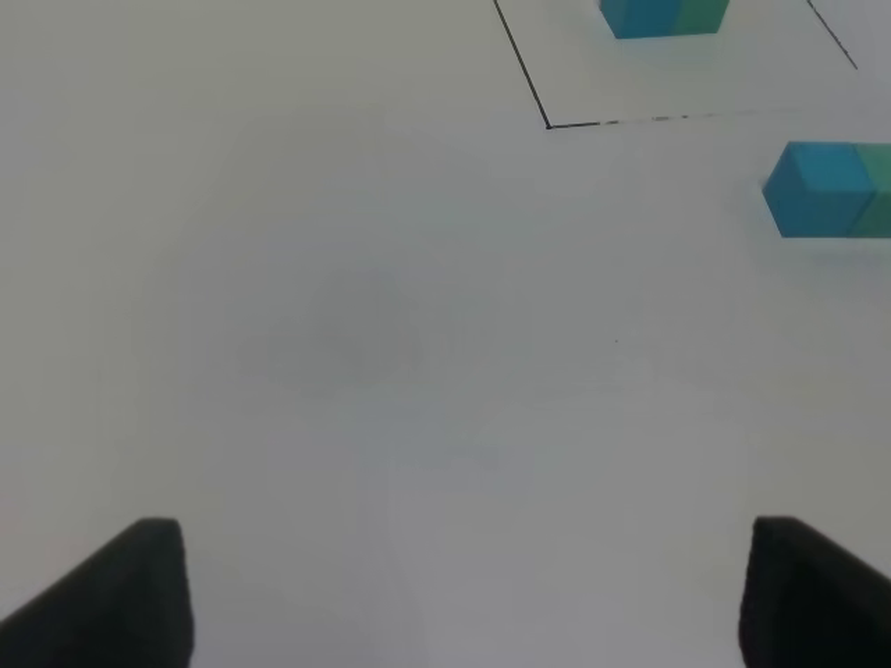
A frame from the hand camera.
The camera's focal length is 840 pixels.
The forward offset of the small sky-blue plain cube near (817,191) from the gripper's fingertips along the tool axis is 36.9 centimetres.
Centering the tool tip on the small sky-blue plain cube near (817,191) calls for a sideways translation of 20.3 centimetres right.
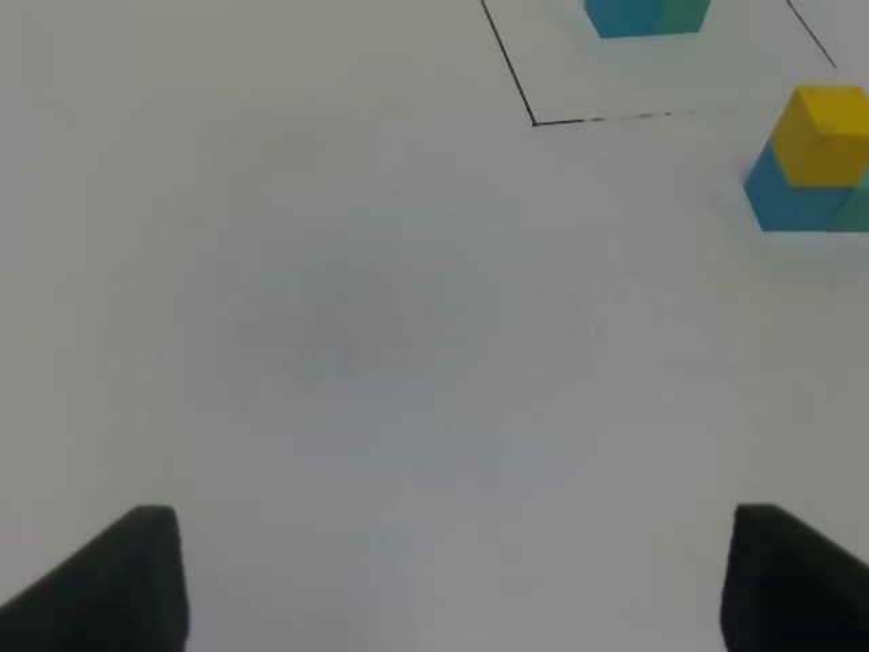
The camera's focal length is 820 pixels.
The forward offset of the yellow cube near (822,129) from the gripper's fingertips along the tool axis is 34.8 centimetres.
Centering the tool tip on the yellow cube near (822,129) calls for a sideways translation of 20.2 centimetres right.
